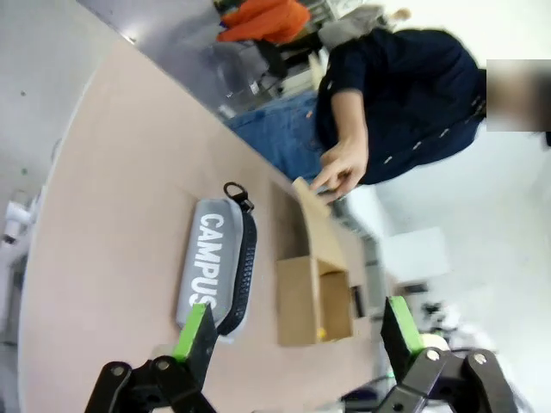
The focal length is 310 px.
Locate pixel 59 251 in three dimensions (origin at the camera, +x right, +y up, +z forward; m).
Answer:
(-0.237, -0.045, 0.284)

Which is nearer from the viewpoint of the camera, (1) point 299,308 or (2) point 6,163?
(1) point 299,308

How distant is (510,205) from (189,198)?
367.6 centimetres

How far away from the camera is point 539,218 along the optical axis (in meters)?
2.600

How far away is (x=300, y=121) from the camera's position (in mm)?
824

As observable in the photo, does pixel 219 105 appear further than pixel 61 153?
Yes

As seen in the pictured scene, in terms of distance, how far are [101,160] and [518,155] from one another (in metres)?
3.128

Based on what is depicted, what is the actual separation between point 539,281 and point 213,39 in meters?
3.925

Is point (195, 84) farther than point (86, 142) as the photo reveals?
Yes

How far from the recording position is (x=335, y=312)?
802 mm

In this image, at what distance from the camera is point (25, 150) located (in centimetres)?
81.3

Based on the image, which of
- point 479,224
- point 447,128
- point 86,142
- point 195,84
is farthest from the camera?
point 479,224

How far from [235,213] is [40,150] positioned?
90.0 cm

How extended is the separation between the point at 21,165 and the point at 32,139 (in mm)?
106

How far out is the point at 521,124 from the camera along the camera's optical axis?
0.580 meters

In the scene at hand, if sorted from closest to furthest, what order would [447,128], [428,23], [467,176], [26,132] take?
[447,128] < [26,132] < [428,23] < [467,176]

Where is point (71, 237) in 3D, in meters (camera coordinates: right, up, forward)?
(-0.231, -0.030, 0.301)

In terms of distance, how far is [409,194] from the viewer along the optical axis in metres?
3.082

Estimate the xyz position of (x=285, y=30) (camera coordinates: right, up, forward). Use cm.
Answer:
(6.6, 122.2, 187.3)

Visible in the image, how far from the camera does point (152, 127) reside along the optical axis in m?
0.446

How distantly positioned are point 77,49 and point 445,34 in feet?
4.547

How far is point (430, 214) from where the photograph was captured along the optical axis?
133.51 inches

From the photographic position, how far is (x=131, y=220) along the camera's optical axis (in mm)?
381
